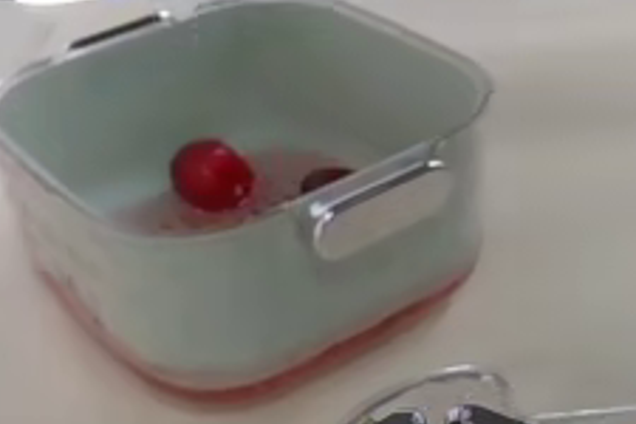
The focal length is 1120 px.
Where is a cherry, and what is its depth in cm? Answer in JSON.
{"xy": [210, 179], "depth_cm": 41.8}
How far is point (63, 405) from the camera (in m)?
0.372
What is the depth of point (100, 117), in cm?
42.5
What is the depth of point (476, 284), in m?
0.407
